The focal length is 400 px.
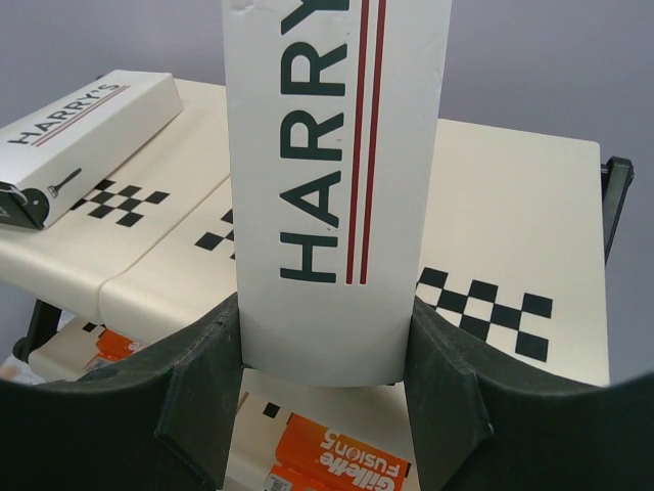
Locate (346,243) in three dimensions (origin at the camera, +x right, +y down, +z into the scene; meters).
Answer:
(0.005, -0.002, 0.111)

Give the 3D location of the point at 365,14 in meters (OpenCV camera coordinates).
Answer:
(0.009, -0.055, 0.093)

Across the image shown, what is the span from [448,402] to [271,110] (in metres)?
0.080

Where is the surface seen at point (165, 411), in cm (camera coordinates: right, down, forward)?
(-2.8, 2.8, 7.0)

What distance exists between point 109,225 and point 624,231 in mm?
447

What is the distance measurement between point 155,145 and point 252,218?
0.789ft

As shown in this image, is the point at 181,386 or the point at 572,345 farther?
the point at 572,345

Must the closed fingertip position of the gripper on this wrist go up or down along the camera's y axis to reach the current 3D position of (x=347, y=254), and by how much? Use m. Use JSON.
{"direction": "up", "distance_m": 0.018}

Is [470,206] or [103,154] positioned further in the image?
[103,154]

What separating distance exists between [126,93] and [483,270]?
0.916ft

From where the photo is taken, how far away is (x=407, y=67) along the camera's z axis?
9.6cm

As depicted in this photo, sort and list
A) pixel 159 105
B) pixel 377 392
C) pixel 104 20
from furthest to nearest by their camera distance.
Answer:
pixel 104 20 → pixel 159 105 → pixel 377 392

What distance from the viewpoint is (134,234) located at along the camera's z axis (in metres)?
0.233

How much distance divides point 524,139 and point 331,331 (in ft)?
0.798

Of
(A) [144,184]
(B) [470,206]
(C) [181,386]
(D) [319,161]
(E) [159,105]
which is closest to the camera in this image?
(C) [181,386]

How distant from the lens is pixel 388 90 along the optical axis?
98 mm

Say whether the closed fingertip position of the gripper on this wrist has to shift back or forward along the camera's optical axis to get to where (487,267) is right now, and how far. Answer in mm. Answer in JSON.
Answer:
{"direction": "forward", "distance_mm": 56}

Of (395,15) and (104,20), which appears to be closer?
(395,15)

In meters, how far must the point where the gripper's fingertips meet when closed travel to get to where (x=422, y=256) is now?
0.084

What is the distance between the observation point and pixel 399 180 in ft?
0.344

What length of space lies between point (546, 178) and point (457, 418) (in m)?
0.224

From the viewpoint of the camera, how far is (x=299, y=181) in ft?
0.350

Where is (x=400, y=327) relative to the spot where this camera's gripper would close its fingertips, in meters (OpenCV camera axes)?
(0.023, 0.004, -0.031)

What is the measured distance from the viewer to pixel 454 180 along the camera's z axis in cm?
25.9

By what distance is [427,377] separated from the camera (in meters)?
0.101

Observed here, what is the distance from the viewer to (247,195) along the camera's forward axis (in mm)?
109

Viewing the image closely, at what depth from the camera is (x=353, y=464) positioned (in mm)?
307
